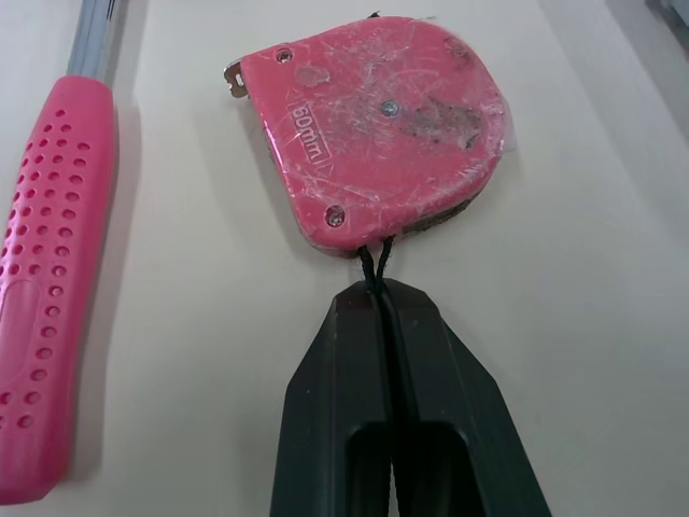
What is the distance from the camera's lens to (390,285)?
91mm

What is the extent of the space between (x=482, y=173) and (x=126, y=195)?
0.09m

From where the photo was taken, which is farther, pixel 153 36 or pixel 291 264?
pixel 153 36

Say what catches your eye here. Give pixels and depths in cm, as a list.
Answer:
- pink tape measure (376, 120): 10.0 cm

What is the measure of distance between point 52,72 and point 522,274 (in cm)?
14.7

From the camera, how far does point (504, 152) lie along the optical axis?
107 millimetres

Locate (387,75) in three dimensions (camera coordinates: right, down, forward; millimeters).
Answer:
(11, -46, 105)

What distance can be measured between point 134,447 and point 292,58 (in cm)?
9.9

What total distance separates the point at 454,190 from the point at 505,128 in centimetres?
2.1

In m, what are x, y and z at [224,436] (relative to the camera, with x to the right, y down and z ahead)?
(-0.025, 0.038, 0.091)

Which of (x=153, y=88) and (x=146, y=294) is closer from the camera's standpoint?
(x=146, y=294)

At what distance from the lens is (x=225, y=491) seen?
8.8 centimetres

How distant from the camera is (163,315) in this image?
101mm

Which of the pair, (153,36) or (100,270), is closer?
(100,270)

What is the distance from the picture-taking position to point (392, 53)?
0.11 meters

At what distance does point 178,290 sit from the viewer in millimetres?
102

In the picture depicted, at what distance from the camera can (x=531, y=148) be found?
4.20 inches

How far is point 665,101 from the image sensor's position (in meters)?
0.11
